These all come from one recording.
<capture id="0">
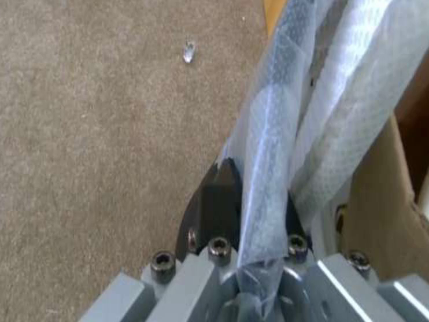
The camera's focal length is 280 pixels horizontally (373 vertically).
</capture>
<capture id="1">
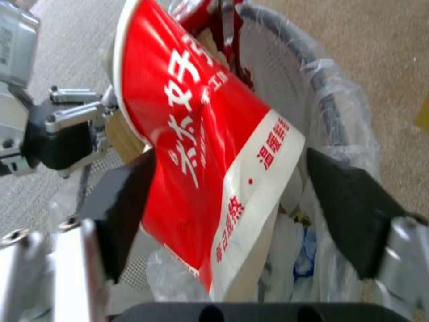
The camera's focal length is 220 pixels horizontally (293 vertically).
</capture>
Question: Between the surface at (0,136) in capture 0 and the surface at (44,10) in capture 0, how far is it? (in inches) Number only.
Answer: 8.1

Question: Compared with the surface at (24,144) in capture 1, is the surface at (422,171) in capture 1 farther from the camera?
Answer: yes

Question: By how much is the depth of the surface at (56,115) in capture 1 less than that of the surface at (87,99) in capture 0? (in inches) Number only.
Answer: 10.2

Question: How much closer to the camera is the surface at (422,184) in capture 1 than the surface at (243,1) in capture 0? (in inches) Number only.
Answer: 10.1

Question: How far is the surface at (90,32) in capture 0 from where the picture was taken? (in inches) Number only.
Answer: 19.6

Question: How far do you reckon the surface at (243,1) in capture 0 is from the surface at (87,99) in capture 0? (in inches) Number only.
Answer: 14.6

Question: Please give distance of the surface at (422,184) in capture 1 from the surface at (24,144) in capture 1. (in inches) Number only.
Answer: 21.5

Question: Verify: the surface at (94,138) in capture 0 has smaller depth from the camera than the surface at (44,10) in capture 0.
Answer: yes

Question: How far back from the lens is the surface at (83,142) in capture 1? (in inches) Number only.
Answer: 7.6

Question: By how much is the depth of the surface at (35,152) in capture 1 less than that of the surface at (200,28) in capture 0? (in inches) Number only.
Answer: 14.6

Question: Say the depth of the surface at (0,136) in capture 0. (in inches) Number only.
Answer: 15.1

